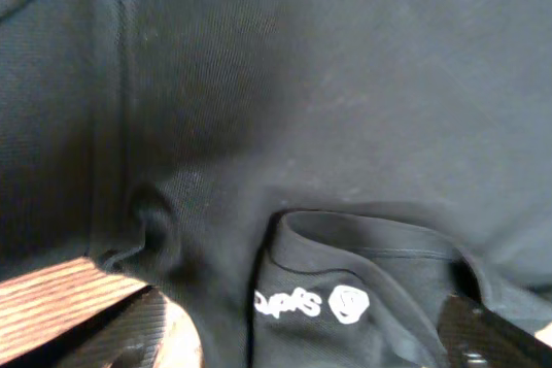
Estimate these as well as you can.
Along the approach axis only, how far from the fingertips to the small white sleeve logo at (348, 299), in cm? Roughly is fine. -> 4 centimeters
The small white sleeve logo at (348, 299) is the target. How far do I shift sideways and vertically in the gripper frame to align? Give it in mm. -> right by 20 millimeters and down by 40 millimeters
